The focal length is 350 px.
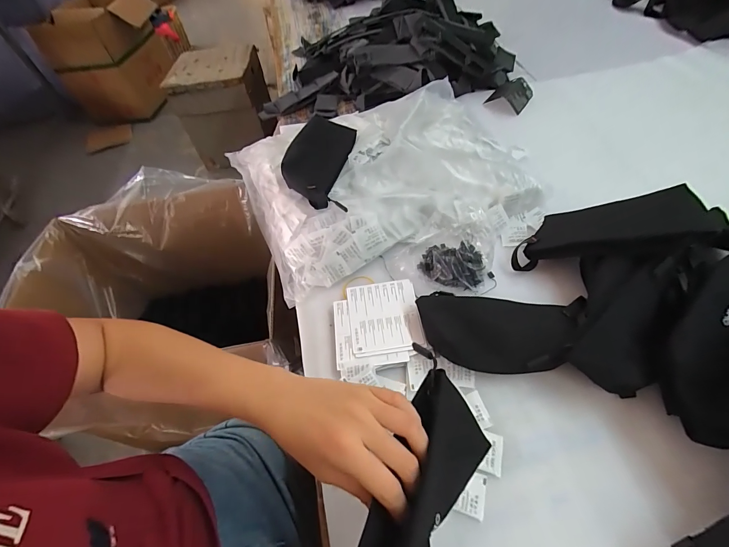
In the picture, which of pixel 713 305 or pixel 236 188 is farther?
pixel 236 188

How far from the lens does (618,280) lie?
0.405 metres

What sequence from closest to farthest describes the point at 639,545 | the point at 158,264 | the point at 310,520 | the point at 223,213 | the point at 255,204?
the point at 639,545, the point at 310,520, the point at 255,204, the point at 223,213, the point at 158,264

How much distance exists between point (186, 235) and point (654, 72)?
4.006 ft

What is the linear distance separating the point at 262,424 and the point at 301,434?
46mm

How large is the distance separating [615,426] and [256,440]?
414 millimetres

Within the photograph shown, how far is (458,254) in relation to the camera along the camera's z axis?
481mm

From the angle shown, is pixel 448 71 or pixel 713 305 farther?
pixel 448 71

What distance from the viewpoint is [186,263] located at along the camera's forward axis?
42.83 inches

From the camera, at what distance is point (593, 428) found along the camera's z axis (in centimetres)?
36.8

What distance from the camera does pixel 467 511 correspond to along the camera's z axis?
0.335m

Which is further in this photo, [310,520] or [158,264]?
[158,264]

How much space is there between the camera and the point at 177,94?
5.533 feet

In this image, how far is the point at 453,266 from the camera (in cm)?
48.1

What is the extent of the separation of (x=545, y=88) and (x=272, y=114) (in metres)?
0.646

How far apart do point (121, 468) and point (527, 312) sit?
469 millimetres

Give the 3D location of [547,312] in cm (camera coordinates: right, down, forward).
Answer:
(23.4, 5.0, 44.6)

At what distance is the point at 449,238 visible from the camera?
535mm

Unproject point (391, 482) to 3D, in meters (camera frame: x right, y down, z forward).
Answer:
(0.018, 0.137, 0.229)

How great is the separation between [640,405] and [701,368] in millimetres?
72

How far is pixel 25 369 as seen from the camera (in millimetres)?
239

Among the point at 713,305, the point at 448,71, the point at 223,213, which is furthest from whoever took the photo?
the point at 223,213

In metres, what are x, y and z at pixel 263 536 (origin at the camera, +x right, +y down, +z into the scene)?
(-0.096, 0.249, 0.331)
